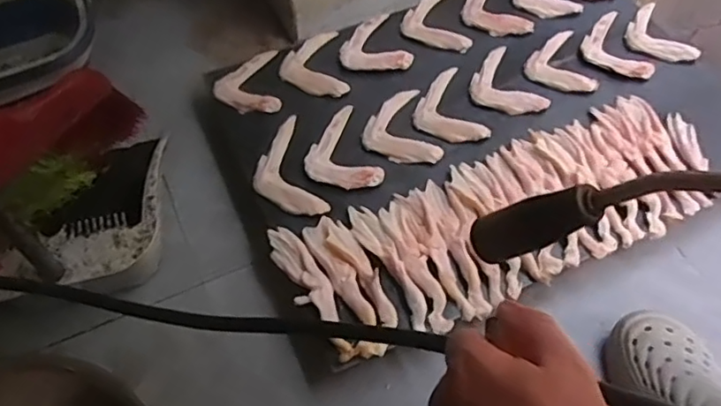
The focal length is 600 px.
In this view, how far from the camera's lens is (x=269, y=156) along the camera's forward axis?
0.805 m

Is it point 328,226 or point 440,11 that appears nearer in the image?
point 328,226

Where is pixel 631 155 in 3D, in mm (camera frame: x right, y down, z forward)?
(360, -63, 798)

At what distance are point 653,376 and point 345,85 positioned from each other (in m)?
0.548

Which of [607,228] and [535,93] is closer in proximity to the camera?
[607,228]

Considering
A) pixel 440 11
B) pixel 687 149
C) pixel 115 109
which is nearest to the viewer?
pixel 115 109

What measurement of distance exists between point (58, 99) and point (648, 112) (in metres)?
0.746

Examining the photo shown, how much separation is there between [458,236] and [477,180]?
8.9cm

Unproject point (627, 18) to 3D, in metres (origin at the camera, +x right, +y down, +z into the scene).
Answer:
(0.425, -0.295, 0.955)

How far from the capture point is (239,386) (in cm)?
69.1

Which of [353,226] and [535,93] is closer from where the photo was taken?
[353,226]

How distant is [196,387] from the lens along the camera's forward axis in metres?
0.676

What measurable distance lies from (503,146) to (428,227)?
0.168 m

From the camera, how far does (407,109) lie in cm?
86.2

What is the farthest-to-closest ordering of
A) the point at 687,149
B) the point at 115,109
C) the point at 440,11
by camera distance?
the point at 440,11 > the point at 687,149 > the point at 115,109

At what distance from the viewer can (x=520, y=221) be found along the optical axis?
32.9 cm

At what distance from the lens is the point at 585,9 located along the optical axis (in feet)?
3.193

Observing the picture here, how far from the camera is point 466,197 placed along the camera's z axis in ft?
2.503

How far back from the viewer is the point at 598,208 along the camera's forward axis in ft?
0.982

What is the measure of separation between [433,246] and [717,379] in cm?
34.3

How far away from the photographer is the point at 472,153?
32.02 inches

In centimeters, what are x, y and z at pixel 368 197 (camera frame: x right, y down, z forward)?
(1.0, -0.7, 77.0)

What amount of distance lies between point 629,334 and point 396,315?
27.2cm
